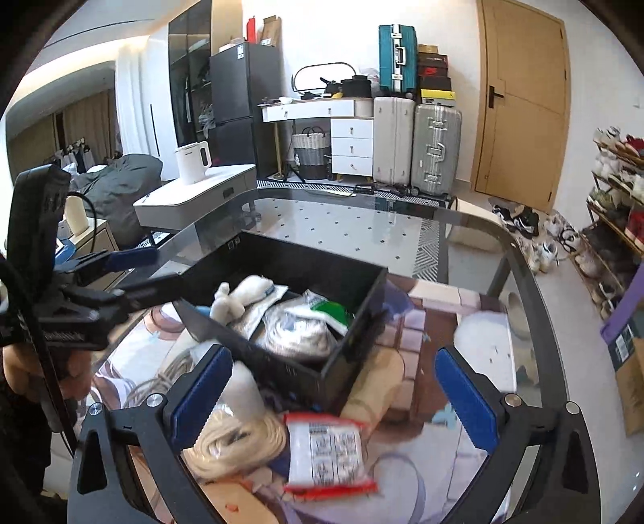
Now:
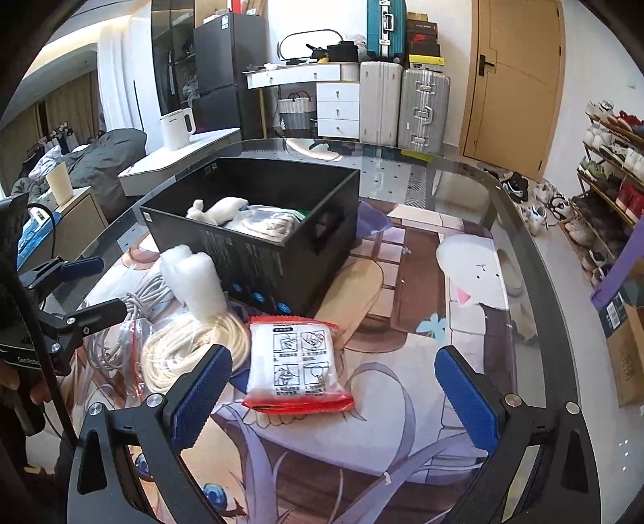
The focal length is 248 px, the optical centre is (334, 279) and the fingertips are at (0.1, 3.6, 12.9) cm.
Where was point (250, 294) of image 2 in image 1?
[284, 390]
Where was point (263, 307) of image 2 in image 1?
[295, 402]
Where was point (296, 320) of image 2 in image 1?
[328, 419]
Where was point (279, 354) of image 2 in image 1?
[316, 453]
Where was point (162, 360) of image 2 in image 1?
[204, 447]
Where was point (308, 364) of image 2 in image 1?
[341, 461]
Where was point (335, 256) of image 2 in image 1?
[363, 353]
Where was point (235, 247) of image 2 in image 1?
[273, 363]
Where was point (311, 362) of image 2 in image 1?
[343, 459]
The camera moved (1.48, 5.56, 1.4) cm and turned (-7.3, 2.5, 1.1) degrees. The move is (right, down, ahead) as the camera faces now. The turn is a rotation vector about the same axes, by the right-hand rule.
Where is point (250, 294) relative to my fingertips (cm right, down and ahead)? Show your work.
Match in image 1: (284, 390)
Lens distortion: too large to triangulate
Estimated depth ≈ 17.5 cm
Right of the camera ≈ -6.2 cm
Down from the camera ≈ 1.1 cm
From the fingertips = (right, down, depth) - fingertips = (-6.2, 1.1, 17.5) - (0.1, 3.6, 12.9) = (-6.3, -2.5, 4.6) cm
Is that point where the fingertips would close? no
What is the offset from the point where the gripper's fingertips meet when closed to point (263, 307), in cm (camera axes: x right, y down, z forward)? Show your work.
Match in image 1: (295, 402)
Lens distortion: too large to triangulate
Estimated depth ≈ 18.0 cm
Right of the camera ≈ -5.3 cm
Down from the camera ≈ 2.1 cm
From the fingertips = (right, down, depth) - fingertips = (-5.3, 2.1, 18.0) - (0.1, 3.6, 12.9) = (-5.4, -1.5, 5.1) cm
Is that point where the fingertips would close? no
